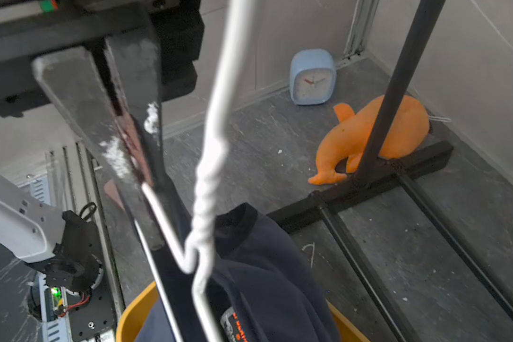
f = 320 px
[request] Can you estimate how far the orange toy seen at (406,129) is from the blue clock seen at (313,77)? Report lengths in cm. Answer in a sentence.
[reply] The orange toy lies at a distance from the blue clock of about 20.8 centimetres.
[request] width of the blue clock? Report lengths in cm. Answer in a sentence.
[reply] The true width of the blue clock is 9.7 centimetres.
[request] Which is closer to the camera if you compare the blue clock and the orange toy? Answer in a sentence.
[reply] Looking at the blue clock and the orange toy, the camera sits closer to the orange toy.
